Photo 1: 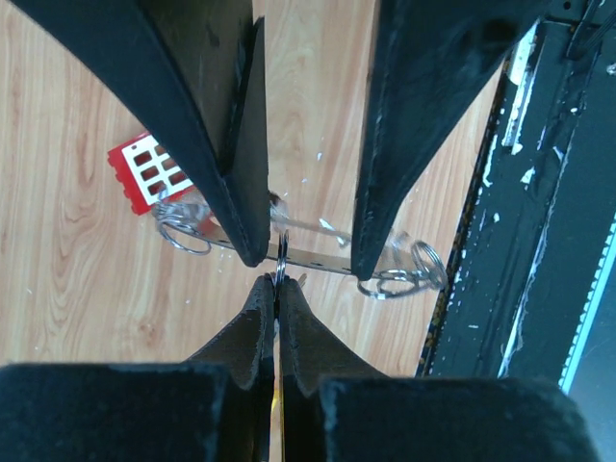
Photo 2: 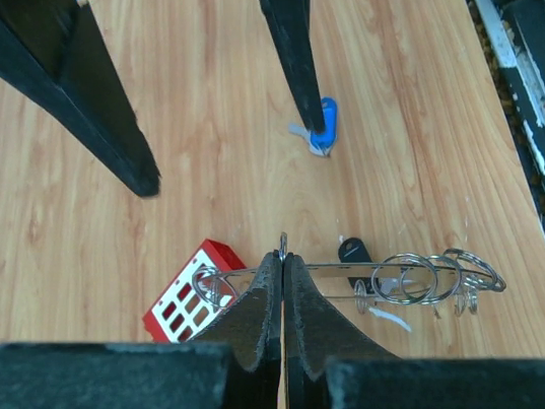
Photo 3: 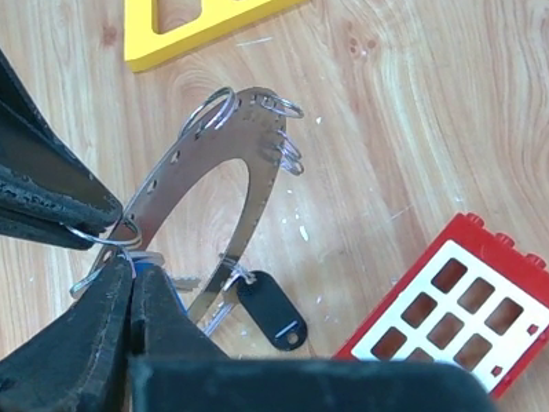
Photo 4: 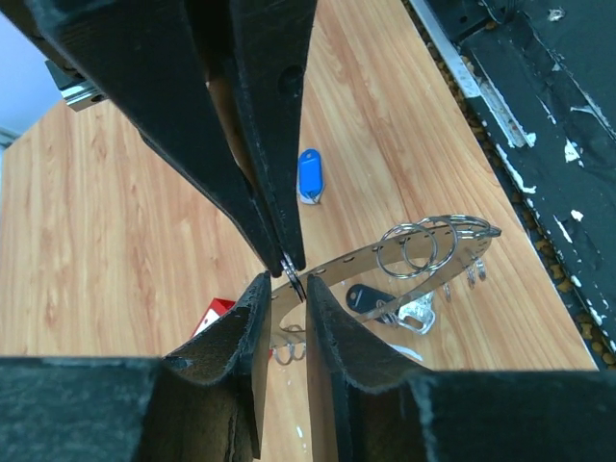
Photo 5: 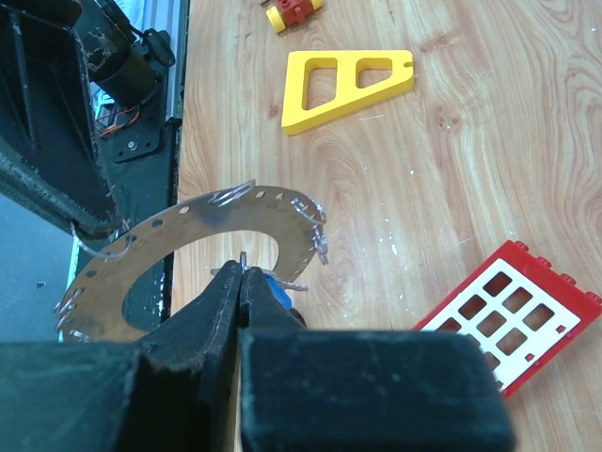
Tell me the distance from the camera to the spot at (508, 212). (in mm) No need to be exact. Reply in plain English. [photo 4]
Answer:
Estimated at 295 mm.
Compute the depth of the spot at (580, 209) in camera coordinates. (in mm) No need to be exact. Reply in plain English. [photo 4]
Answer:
I'd say 274 mm.
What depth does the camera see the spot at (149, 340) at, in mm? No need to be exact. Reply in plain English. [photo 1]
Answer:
It's roughly 424 mm from the lens.
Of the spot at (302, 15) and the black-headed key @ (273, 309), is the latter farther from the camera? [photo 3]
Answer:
No.
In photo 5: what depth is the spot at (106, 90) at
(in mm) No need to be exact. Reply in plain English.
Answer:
Looks like 459 mm.
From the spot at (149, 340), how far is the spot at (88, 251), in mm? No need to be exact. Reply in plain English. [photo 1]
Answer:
I get 111 mm.
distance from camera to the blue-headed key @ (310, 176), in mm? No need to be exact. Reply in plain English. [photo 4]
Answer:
The depth is 380 mm.
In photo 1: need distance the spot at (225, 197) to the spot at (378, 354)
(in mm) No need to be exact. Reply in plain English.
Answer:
Around 358 mm, point to point.
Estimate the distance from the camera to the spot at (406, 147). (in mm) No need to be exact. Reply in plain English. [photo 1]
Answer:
That's 78 mm.
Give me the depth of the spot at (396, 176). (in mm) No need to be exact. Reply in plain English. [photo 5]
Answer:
Depth: 359 mm.
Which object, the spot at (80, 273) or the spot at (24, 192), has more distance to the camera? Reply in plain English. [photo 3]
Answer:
The spot at (80, 273) is more distant.
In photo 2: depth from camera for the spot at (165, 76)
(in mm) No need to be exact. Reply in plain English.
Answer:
Depth: 520 mm.
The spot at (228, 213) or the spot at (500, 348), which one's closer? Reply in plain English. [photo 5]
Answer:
It's the spot at (228, 213).
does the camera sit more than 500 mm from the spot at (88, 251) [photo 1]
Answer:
No.
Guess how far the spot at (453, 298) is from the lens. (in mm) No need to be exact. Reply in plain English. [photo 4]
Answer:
Roughly 299 mm from the viewpoint.
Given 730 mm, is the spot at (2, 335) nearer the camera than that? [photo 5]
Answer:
Yes.
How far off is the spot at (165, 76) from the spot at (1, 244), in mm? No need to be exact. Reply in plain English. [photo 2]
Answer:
It comes to 332 mm.
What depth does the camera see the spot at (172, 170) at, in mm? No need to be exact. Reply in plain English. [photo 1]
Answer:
The camera is 360 mm from the spot at (172, 170).
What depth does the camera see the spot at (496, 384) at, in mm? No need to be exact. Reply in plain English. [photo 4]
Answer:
Around 34 mm.
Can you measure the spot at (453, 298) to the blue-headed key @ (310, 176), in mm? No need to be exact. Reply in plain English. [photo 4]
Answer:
Somewhere around 162 mm.
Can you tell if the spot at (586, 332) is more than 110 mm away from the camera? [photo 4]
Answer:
Yes.
